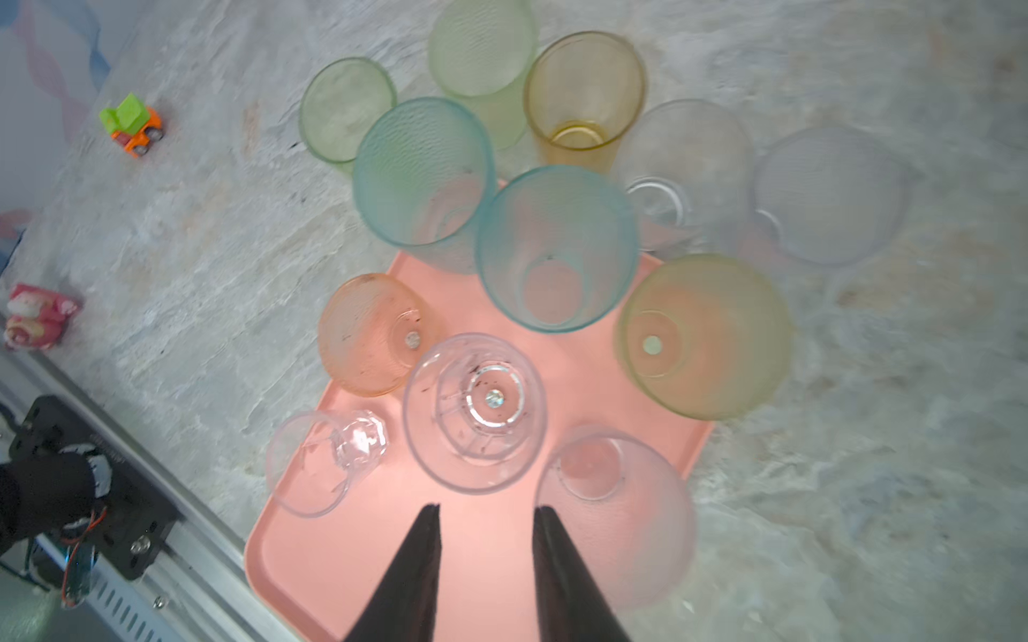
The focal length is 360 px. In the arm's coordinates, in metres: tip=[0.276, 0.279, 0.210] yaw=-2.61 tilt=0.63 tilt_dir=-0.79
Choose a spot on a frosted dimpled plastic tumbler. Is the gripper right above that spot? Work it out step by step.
Frosted dimpled plastic tumbler: pixel (423, 170)
Where the gripper would land: (527, 423)
Error right in the picture: about -0.047 m
Error up in the picture: about 0.139 m
Picture right, in the arm's axes = (cos(yaw), sin(yaw)) = (cos(-2.61), sin(-2.61)) = (-0.862, -0.507)
Picture up, in the arm's axes = (-sin(yaw), cos(yaw)) = (0.507, -0.862)
Move = error right * picture right + error up * picture up = -0.047 * (-0.862, -0.507) + 0.139 * (0.507, -0.862) = (0.111, -0.096) m
Goal = tip + move = (0.276, 0.279) + (0.111, -0.096) = (0.387, 0.183) m
Distance to move = sqrt(0.111^2 + (-0.096)^2) = 0.147 m
Lined up (within 0.02 m)? 0.147 >= 0.02, so no
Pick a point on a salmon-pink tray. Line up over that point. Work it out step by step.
Salmon-pink tray: pixel (316, 563)
Where the gripper would land: (527, 423)
Error right in the picture: about -0.179 m
Error up in the picture: about -0.111 m
Picture right, in the arm's axes = (cos(yaw), sin(yaw)) = (cos(-2.61), sin(-2.61)) = (-0.862, -0.507)
Picture up, in the arm's axes = (-sin(yaw), cos(yaw)) = (0.507, -0.862)
Move = error right * picture right + error up * picture up = -0.179 * (-0.862, -0.507) + (-0.111) * (0.507, -0.862) = (0.098, 0.186) m
Goal = tip + move = (0.276, 0.279) + (0.098, 0.186) = (0.374, 0.465) m
Distance to move = sqrt(0.098^2 + 0.186^2) = 0.210 m
Lined up before the move (within 0.02 m)? 0.210 >= 0.02, so no
